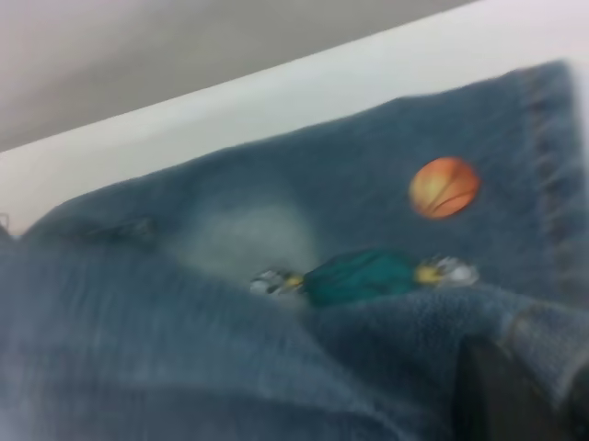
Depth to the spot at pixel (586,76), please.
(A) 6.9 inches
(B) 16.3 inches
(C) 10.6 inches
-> (C)
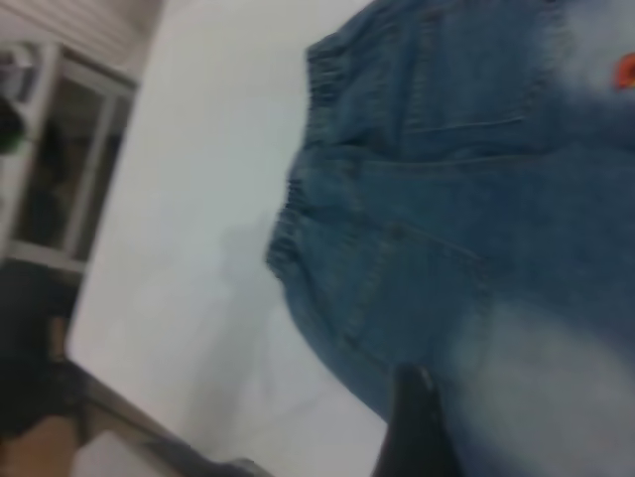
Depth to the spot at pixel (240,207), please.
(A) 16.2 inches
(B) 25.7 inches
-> (B)
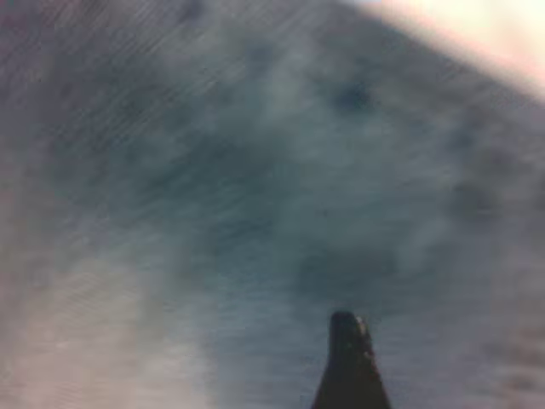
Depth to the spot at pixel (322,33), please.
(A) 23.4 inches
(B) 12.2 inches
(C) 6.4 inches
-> (C)
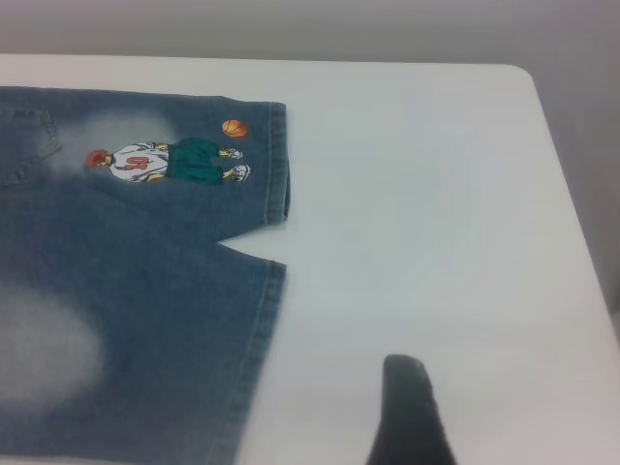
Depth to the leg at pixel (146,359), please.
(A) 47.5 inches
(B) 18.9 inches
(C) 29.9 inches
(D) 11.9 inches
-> (B)
